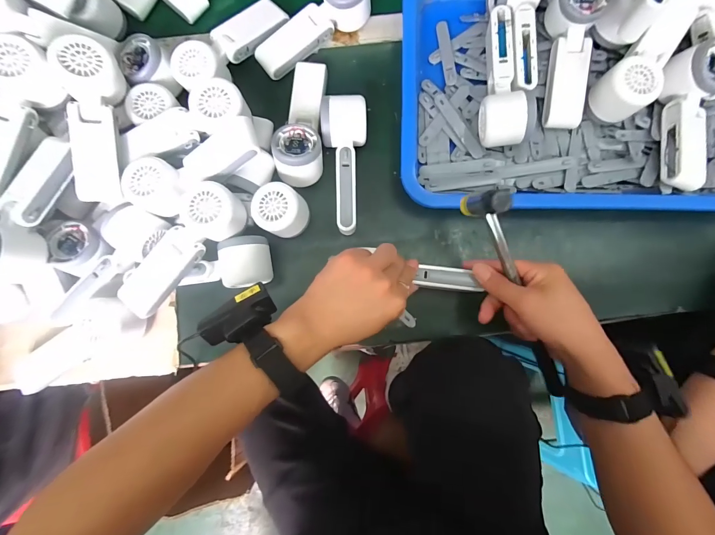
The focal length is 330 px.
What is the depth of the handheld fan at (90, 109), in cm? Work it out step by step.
Endpoints: (75, 34), (113, 205)
Real size ~ 19.0 cm
Size in pixels = sqrt((113 - 75)**2 + (205 - 34)**2) = 175 px
Distance from the camera = focal length * real size / size in pixels = 330 * 19.0 / 175 = 35.8 cm
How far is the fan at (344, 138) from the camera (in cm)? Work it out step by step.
Endpoints: (344, 95), (344, 235)
Real size ~ 17.2 cm
Size in pixels = 235 - 95 = 140 px
Distance from the camera = focal length * real size / size in pixels = 330 * 17.2 / 140 = 40.5 cm
